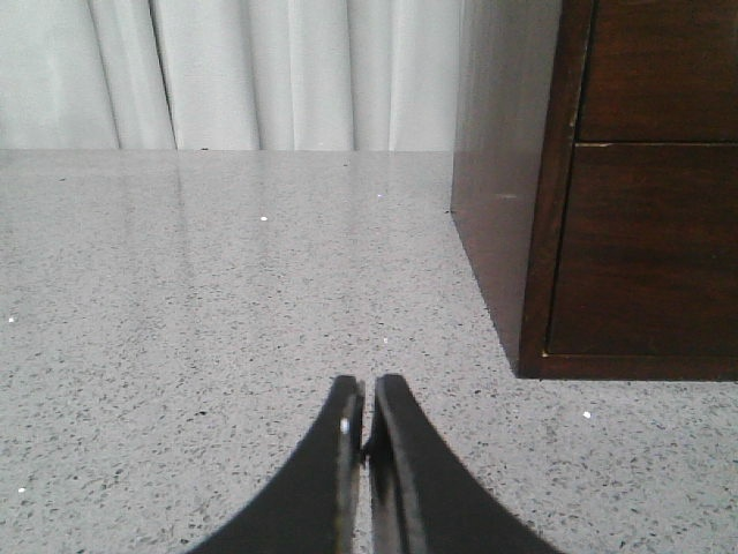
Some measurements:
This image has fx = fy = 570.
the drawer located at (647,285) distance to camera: 256 millimetres
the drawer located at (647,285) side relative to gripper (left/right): right
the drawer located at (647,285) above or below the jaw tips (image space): above
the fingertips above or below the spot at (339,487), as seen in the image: above
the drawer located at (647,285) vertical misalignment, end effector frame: down 31 millimetres
